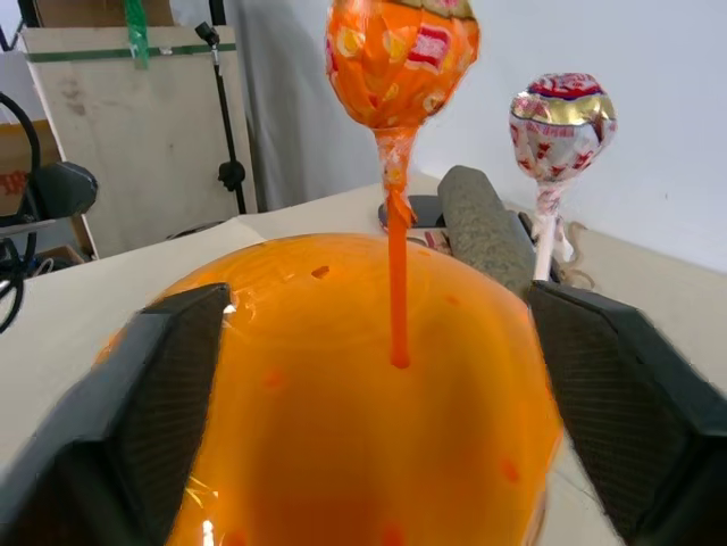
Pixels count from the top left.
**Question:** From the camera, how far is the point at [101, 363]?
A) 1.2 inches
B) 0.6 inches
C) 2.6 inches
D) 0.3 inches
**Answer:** C

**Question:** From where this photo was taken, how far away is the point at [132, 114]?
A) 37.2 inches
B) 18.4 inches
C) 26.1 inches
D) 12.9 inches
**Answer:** A

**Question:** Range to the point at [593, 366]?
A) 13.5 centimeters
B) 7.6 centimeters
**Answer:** B

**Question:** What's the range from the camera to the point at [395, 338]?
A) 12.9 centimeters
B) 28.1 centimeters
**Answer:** A

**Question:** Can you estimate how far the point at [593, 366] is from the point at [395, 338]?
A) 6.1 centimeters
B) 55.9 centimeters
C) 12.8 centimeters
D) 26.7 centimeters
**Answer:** A

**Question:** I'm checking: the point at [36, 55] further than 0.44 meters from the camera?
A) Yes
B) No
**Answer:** A

